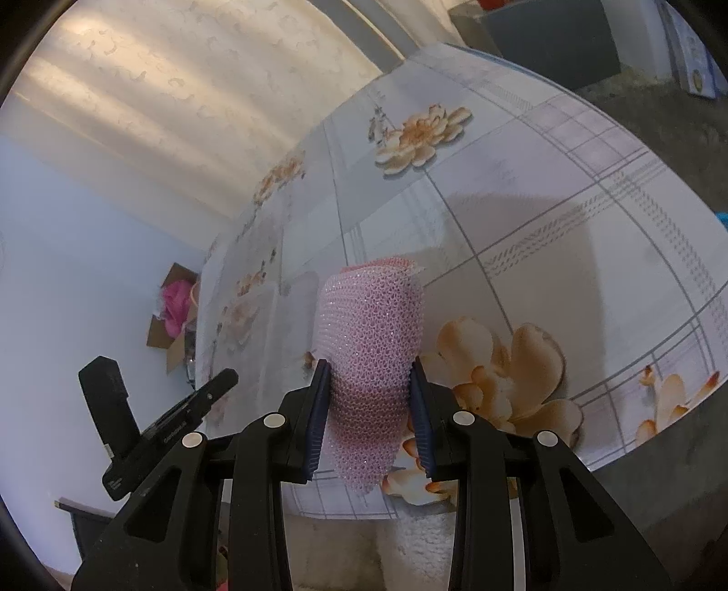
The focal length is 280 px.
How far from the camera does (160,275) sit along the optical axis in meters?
1.14

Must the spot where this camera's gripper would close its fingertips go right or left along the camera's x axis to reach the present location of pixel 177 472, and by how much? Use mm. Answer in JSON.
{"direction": "left", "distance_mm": 52}

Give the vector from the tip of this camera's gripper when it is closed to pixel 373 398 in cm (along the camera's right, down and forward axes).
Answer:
(0.0, 0.5, -2.1)

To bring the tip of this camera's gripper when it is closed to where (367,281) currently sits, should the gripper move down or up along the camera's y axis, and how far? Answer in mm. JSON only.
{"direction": "up", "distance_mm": 43}

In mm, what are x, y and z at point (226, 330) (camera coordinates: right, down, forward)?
(-216, 52, 379)

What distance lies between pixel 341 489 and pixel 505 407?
0.13 meters

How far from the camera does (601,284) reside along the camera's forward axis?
0.347ft

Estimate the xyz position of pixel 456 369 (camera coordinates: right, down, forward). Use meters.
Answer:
(0.047, 0.041, 0.146)

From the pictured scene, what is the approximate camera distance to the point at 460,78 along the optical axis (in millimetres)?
229

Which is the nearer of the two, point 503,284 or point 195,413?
point 503,284

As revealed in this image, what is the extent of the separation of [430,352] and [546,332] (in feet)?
0.23

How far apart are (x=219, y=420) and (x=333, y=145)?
409 mm

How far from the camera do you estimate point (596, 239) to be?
0.11 meters

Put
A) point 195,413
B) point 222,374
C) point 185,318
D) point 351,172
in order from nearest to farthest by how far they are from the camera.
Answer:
point 195,413 → point 222,374 → point 351,172 → point 185,318

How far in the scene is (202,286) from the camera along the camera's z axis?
1.879 feet

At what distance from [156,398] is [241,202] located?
110.4 cm

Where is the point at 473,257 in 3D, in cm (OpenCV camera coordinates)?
(6.4, -2.4, 16.3)

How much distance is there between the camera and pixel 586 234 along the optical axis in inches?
4.63

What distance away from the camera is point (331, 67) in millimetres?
707

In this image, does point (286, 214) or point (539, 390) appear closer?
point (539, 390)

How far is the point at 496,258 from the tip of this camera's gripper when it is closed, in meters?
0.10

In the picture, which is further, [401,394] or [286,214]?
[286,214]

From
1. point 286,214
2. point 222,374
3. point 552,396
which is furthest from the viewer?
point 286,214

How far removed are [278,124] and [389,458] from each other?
1099 mm

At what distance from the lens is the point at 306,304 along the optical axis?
0.852 ft

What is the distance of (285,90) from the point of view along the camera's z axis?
745 mm

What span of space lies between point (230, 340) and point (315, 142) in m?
0.34
